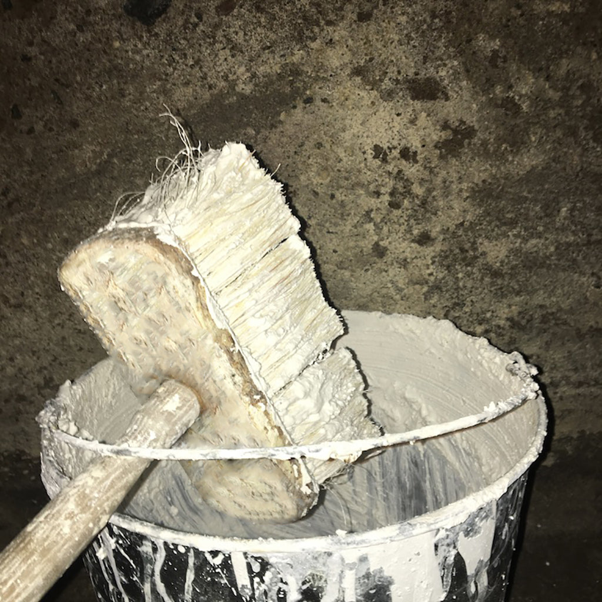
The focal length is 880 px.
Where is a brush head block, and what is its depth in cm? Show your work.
Position in the image: (224, 327)
Edge pixels: (155, 183), (311, 505)
Apparent size = √((311 − 155)² + (505 − 183)²) = 358 px
Real size ≈ 20.2 cm
Distance from the camera = focal length × real size / apparent size = 880 × 20.2 / 358 = 49.7 cm
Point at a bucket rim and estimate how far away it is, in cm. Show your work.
Position in the image: (365, 536)
Edge pixels: (111, 524), (536, 458)
Apparent size = √((536 − 111)² + (524 − 458)²) = 430 px
Real size ≈ 21.5 cm
Distance from the camera = focal length × real size / apparent size = 880 × 21.5 / 430 = 44.0 cm
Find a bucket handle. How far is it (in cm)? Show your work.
Position in the image: (330, 446)
Edge pixels: (59, 439), (536, 395)
Apparent size = √((536 − 59)² + (439 − 395)²) = 479 px
Real size ≈ 23.8 cm
Distance from the camera = focal length × real size / apparent size = 880 × 23.8 / 479 = 43.7 cm
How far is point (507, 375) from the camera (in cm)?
58.4
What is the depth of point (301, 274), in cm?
53.2
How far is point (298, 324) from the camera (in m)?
0.523
